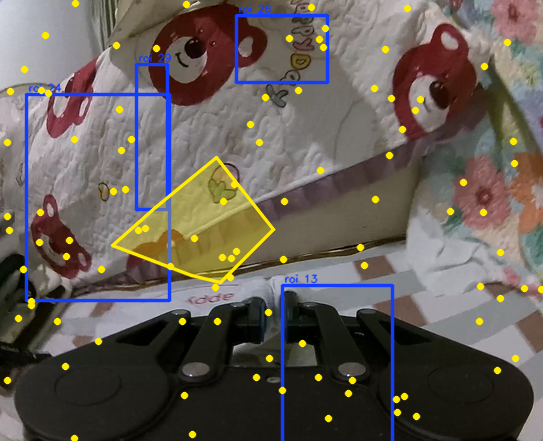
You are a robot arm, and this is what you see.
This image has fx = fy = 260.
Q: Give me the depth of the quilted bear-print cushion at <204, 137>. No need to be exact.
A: 46 cm
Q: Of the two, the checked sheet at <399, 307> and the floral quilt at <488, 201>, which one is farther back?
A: the floral quilt
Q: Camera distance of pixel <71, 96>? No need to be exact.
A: 44 cm
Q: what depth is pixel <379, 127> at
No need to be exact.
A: 41 cm
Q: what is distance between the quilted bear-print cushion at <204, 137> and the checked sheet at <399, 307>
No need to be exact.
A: 44 cm
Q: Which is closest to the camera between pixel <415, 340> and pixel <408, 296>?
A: pixel <415, 340>
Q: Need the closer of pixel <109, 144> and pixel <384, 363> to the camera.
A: pixel <384, 363>
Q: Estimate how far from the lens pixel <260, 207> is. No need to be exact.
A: 50 cm
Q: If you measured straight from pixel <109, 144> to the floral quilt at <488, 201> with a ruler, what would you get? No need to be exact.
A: 81 cm
